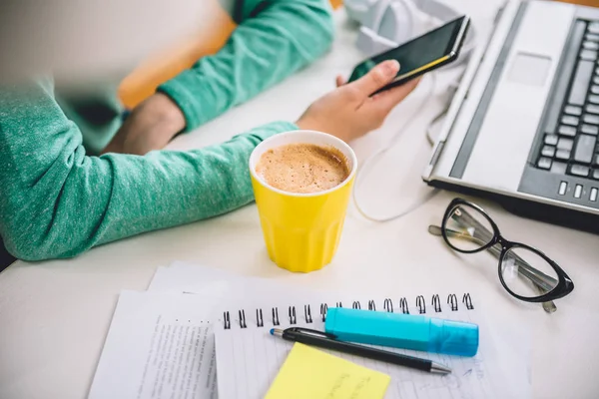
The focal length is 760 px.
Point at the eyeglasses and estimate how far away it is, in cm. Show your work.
Position in the image: (510, 254)
Edges: (445, 212), (563, 296)
Apparent size = sqrt((563 - 445)^2 + (296 - 212)^2) = 145 px
True size: about 12.0 cm
Depth = focal length * true size / apparent size = 760 * 12.0 / 145 = 62.9 cm
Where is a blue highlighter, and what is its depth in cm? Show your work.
Position in the image: (402, 331)
Edges: (326, 321), (476, 341)
Apparent size = sqrt((476 - 326)^2 + (341 - 321)^2) = 151 px
True size: about 11.1 cm
Depth = focal length * true size / apparent size = 760 * 11.1 / 151 = 55.9 cm
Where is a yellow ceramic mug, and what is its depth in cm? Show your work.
Position in the image: (301, 212)
Edges: (300, 271), (303, 131)
Apparent size = sqrt((303 - 300)^2 + (271 - 131)^2) = 140 px
True size: about 11.0 cm
Depth = focal length * true size / apparent size = 760 * 11.0 / 140 = 59.7 cm
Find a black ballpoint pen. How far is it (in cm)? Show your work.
Position in the image: (356, 349)
Edges: (271, 329), (450, 371)
Apparent size = sqrt((450 - 271)^2 + (371 - 329)^2) = 184 px
True size: about 13.6 cm
Depth = focal length * true size / apparent size = 760 * 13.6 / 184 = 56.2 cm
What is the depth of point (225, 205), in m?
0.668
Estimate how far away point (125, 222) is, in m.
0.641
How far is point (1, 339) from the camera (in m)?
0.583
